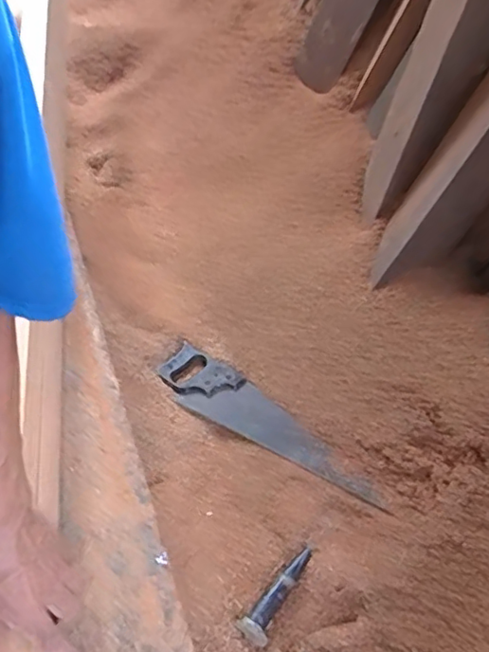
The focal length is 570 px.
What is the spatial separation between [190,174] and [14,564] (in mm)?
977

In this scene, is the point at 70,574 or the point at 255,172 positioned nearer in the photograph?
the point at 70,574

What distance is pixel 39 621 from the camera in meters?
0.46

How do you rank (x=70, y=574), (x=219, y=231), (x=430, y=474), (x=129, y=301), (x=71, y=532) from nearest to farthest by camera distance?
(x=70, y=574)
(x=71, y=532)
(x=430, y=474)
(x=129, y=301)
(x=219, y=231)

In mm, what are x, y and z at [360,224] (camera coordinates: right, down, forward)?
(202, -176, 1031)

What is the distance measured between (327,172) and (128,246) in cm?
40.4

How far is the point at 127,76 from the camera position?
5.232 ft

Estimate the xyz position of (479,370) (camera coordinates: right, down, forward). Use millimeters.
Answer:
(333, 64, 820)

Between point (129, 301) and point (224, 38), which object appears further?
point (224, 38)

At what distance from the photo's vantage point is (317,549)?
834 mm

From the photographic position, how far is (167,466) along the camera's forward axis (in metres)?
0.89

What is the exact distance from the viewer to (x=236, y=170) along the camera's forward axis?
47.79 inches

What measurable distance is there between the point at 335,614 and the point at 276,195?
749mm

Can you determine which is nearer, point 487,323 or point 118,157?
point 487,323

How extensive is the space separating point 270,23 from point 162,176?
1.260 ft

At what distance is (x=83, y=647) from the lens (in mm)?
548

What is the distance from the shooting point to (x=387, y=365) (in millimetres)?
903

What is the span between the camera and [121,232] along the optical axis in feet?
3.79

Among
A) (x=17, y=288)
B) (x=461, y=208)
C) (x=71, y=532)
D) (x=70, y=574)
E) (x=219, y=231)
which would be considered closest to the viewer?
(x=17, y=288)

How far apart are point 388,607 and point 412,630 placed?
43 millimetres

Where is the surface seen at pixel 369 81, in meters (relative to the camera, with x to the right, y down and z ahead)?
(0.220, -0.432, 1.068)

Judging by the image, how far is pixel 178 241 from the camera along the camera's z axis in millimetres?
1180

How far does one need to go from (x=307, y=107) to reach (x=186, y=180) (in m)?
0.29
